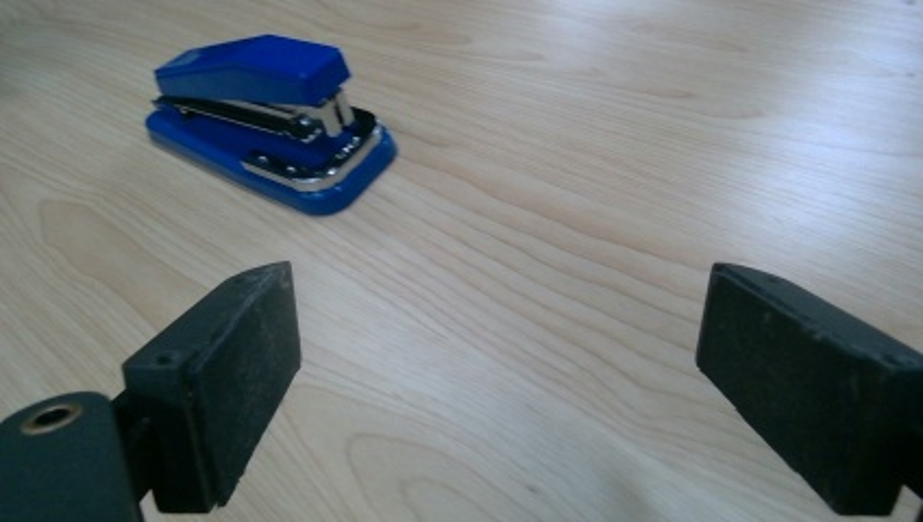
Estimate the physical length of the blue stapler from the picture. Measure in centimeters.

About 11.0 centimetres

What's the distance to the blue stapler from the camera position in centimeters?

About 21.2 centimetres

